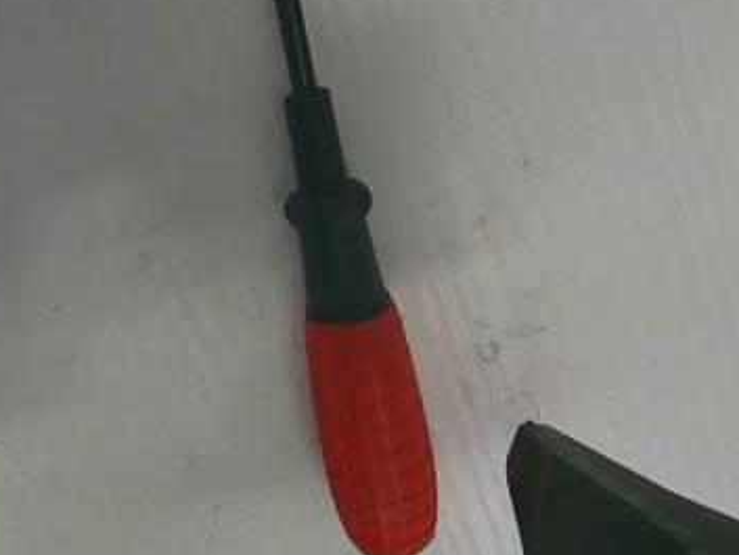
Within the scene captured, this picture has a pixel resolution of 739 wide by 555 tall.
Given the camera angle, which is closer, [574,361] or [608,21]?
[608,21]

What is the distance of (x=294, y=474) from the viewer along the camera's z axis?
7.88 inches

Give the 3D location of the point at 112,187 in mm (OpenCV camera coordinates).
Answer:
(-50, -17, 170)

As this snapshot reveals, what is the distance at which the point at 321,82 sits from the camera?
0.551 ft

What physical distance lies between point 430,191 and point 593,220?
0.112ft

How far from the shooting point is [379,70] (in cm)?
16.9

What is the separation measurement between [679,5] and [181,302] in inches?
4.26

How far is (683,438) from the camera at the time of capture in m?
0.21

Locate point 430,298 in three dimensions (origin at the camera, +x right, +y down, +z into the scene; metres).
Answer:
(0.012, 0.004, 0.188)

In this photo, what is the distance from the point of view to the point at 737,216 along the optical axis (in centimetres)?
19.2

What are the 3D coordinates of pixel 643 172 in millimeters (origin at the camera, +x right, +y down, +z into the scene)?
(52, -20, 185)

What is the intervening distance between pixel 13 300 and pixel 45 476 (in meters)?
0.04

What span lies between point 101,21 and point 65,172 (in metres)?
0.03

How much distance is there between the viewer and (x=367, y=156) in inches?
6.87

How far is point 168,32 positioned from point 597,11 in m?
0.08

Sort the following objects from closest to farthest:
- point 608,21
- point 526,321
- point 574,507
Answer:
point 574,507 < point 608,21 < point 526,321

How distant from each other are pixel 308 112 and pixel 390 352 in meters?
0.05

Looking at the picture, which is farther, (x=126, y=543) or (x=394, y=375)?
(x=126, y=543)

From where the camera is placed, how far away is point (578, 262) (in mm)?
190

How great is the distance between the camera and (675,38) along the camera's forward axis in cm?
17.6

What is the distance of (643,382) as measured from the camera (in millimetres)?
204

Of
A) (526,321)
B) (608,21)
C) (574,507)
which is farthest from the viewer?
(526,321)
